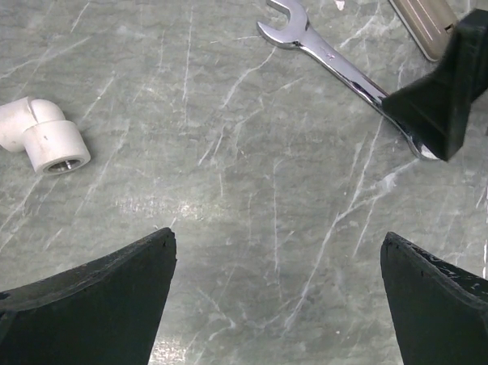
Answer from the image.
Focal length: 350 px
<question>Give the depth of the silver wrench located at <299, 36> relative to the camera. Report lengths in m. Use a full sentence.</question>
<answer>The camera is separated from the silver wrench located at <299, 36> by 0.325 metres.</answer>
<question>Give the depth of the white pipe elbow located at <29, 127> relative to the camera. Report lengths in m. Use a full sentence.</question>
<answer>The camera is separated from the white pipe elbow located at <29, 127> by 0.247 metres.</answer>
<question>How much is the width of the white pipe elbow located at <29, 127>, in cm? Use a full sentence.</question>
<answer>The white pipe elbow located at <29, 127> has a width of 3.8 centimetres.</answer>
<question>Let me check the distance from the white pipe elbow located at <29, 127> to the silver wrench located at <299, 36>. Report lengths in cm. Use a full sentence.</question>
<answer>The Euclidean distance from the white pipe elbow located at <29, 127> to the silver wrench located at <299, 36> measures 23.2 centimetres.</answer>
